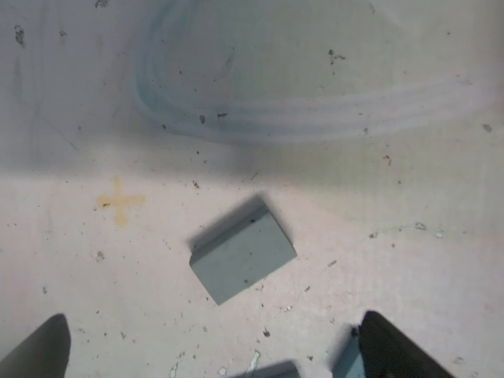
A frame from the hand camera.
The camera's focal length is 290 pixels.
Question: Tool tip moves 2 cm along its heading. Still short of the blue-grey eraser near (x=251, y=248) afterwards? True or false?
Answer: True.

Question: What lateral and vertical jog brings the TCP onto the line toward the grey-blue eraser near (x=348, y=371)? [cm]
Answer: Move the gripper 6.4 cm right and 6.3 cm down.

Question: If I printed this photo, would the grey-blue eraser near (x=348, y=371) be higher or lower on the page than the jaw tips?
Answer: In the photo, the grey-blue eraser near (x=348, y=371) appears lower than the jaw tips.

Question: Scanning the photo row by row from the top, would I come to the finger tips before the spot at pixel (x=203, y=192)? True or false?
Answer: False.

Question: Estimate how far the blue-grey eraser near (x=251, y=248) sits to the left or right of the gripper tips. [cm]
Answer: Estimate: 1.7 cm right.

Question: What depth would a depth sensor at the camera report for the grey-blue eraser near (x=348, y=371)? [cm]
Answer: I'd estimate 14.0 cm.

